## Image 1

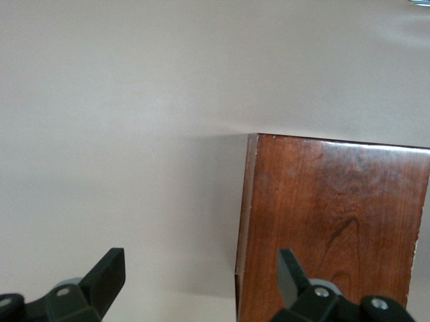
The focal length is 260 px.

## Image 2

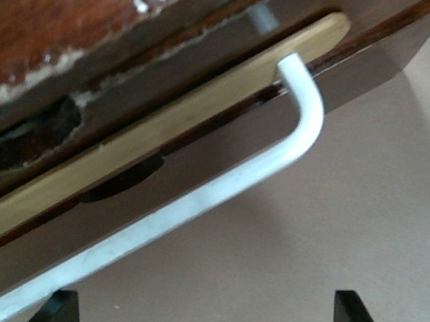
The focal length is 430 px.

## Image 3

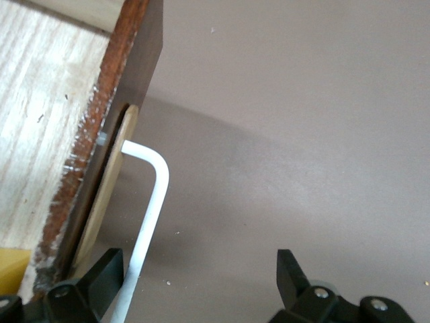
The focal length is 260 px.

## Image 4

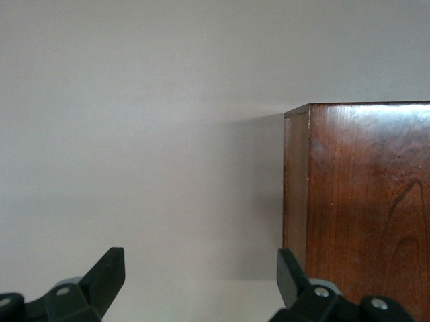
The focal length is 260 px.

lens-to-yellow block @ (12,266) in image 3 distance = 14.2 cm
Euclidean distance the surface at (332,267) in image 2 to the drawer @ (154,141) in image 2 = 17.9 cm
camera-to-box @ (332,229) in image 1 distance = 39.6 cm
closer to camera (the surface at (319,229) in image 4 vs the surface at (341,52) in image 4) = the surface at (319,229) in image 4
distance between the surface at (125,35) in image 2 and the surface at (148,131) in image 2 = 4.9 cm
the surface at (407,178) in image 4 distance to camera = 38.1 cm
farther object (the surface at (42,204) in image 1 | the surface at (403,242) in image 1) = the surface at (42,204) in image 1
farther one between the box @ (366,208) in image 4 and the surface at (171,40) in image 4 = the surface at (171,40) in image 4
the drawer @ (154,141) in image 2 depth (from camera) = 14.5 cm
